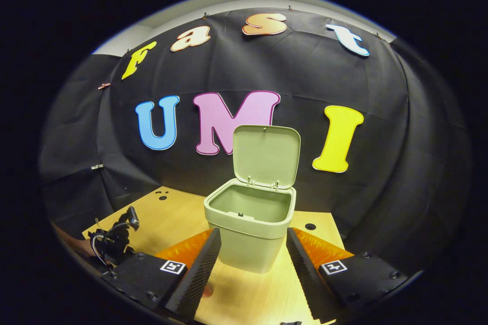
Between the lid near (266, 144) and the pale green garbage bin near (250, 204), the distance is 245 mm.
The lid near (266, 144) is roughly 187 mm across.
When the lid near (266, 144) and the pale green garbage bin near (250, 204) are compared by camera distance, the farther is the pale green garbage bin.
